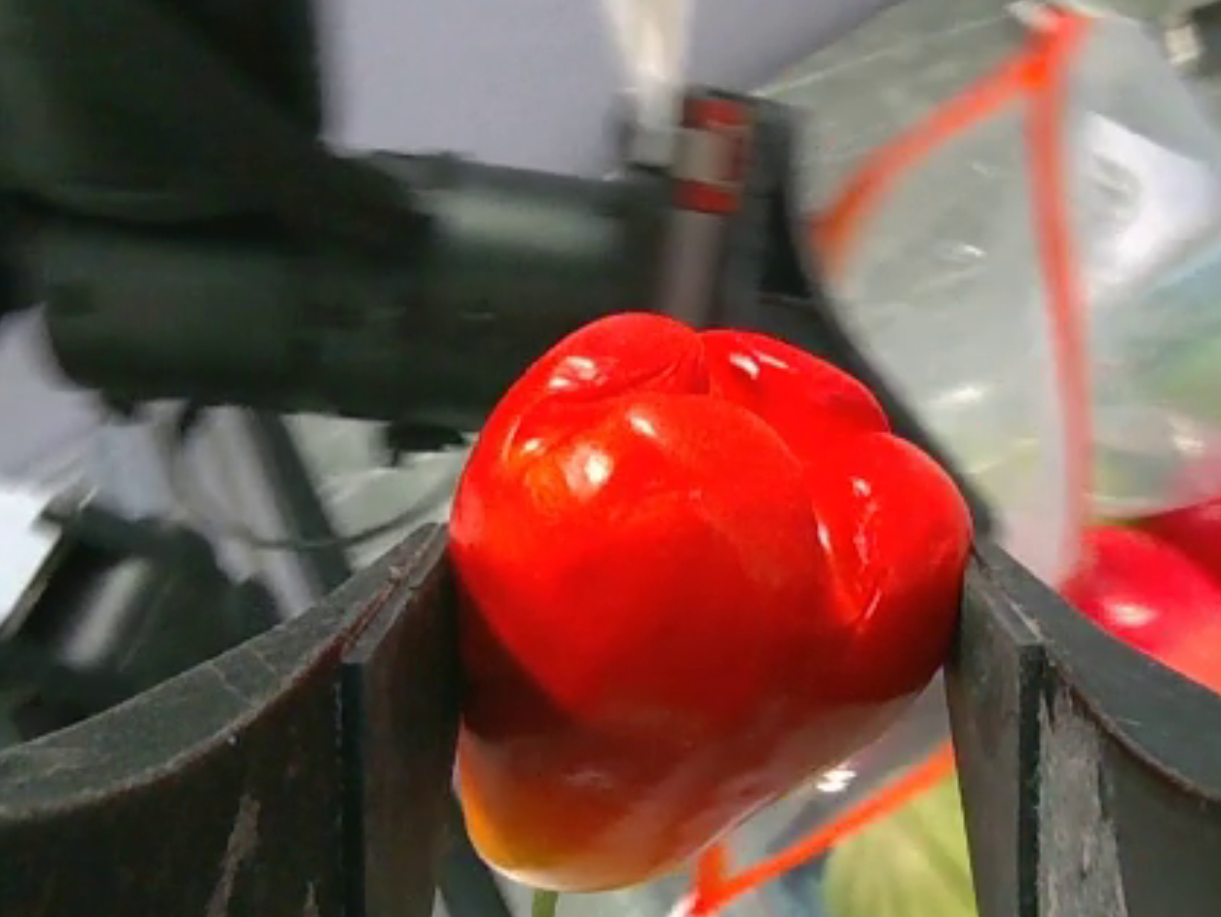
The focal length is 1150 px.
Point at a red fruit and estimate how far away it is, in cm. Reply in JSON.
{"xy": [684, 588], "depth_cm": 11.6}
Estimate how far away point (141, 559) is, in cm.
39.6
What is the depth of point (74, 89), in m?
0.17
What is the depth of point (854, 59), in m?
0.73
